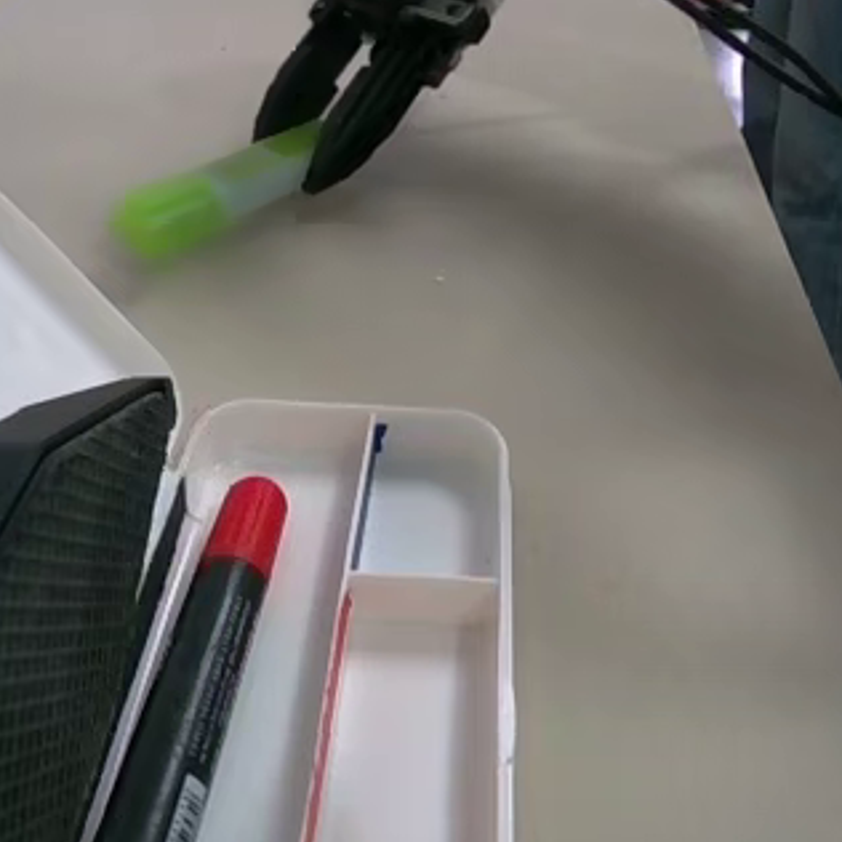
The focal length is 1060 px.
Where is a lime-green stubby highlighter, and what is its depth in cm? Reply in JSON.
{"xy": [166, 217], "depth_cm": 38.0}
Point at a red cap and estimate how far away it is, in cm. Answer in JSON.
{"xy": [257, 507], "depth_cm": 27.2}
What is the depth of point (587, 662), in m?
0.261
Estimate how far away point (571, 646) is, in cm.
26.4
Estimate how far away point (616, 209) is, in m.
0.437
